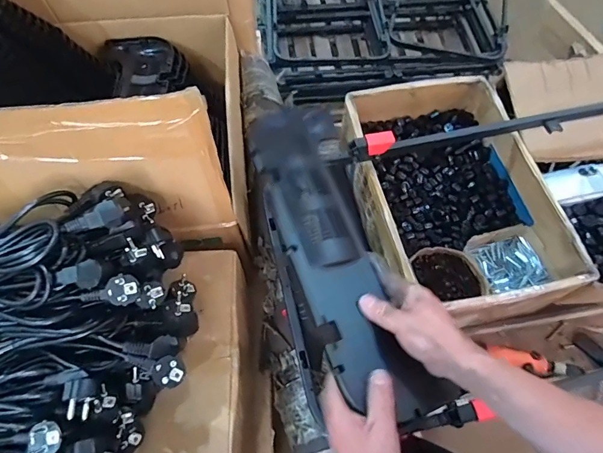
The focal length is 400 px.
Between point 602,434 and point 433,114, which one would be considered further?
point 433,114

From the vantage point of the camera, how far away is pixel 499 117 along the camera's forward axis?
36.40 inches

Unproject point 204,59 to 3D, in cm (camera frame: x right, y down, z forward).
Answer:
(-23.1, -40.0, 95.7)

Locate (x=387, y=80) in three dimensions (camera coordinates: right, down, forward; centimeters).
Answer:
(36.1, -60.9, 166.9)

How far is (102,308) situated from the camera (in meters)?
0.49

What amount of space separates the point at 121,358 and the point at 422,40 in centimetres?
210.6

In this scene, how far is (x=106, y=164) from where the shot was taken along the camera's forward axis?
0.50 m

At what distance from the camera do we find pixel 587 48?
1006 mm

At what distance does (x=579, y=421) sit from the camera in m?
0.39

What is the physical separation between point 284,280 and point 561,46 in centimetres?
104.0

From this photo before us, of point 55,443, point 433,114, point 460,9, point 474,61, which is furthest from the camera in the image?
point 460,9

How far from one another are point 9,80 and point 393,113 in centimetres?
78.7

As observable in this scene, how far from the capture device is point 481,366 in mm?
435

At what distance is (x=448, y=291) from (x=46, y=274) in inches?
27.03

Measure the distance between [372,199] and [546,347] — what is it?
0.50 metres

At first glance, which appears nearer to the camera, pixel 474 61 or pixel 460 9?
pixel 474 61

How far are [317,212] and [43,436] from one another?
416 millimetres

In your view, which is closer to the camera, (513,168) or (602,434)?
(602,434)

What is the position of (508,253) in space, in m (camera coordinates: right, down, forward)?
(0.448, 0.059, 0.865)

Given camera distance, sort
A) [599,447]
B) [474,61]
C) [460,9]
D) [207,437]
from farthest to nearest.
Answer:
[460,9]
[474,61]
[207,437]
[599,447]

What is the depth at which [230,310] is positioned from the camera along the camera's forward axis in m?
0.60

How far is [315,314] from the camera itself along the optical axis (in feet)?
1.61

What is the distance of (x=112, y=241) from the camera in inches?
18.78
